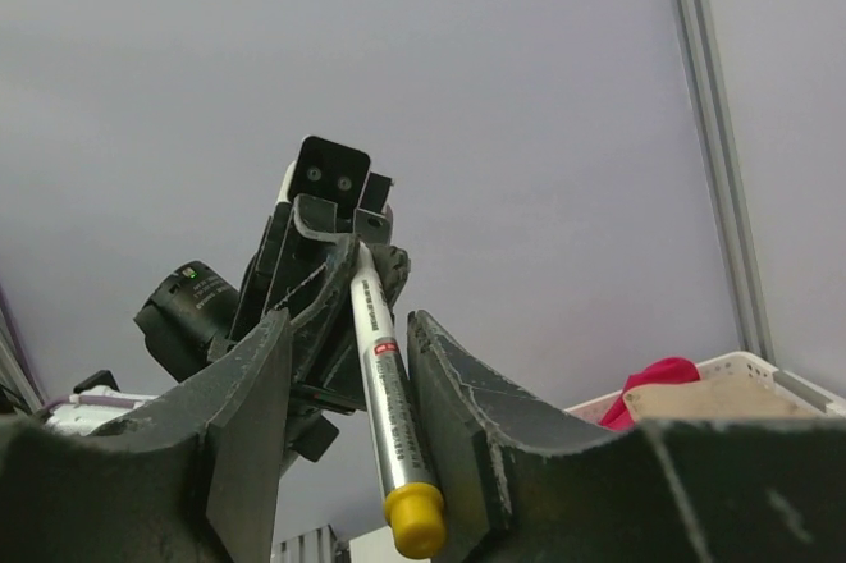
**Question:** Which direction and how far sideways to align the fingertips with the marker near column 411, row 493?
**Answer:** Right 1.1 cm

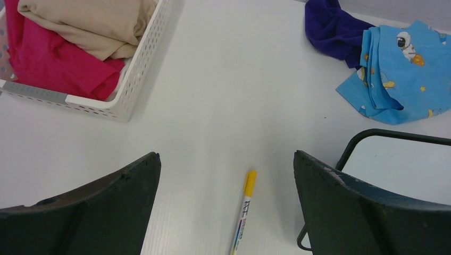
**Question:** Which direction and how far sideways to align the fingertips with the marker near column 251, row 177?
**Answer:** Right 3.8 cm

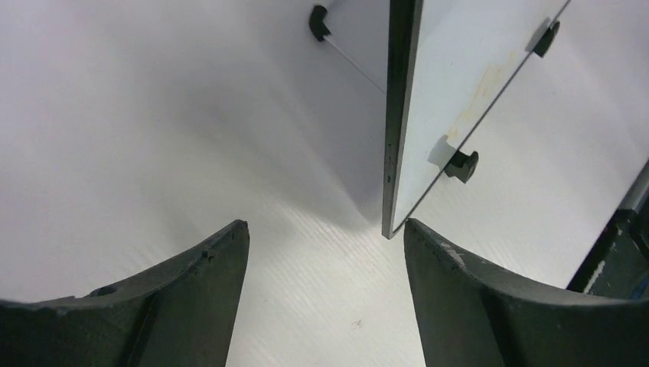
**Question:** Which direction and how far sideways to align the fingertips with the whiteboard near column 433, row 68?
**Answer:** Right 3.1 cm

